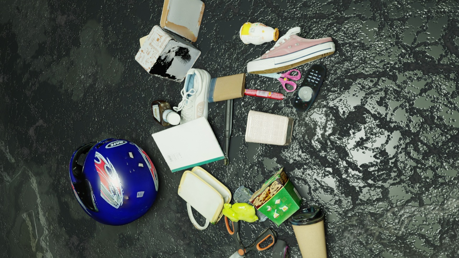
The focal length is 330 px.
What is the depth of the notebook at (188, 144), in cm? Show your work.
Opposite edges: (162, 155), (216, 137)
Physical size parallel to the image plane ≈ 18.1 cm
Size in the image = √((216 - 162)² + (155 - 137)²) = 57 px
Distance = focal length · physical size / size in the image = 330 · 18.1 / 57 = 104.8 cm
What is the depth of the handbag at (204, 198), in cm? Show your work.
Opposite edges: (192, 168), (218, 221)
Physical size parallel to the image plane ≈ 18.6 cm
Size in the image = √((218 - 192)² + (221 - 168)²) = 59 px
Distance = focal length · physical size / size in the image = 330 · 18.6 / 59 = 104.0 cm
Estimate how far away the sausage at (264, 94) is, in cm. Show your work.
Opposite edges: (244, 91), (285, 97)
Physical size parallel to the image plane ≈ 12.1 cm
Size in the image = √((285 - 244)² + (97 - 91)²) = 41 px
Distance = focal length · physical size / size in the image = 330 · 12.1 / 41 = 97.4 cm
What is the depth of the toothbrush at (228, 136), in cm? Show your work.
Opposite edges: (229, 99), (226, 165)
Physical size parallel to the image plane ≈ 20.2 cm
Size in the image = √((229 - 226)² + (165 - 99)²) = 66 px
Distance = focal length · physical size / size in the image = 330 · 20.2 / 66 = 101.0 cm
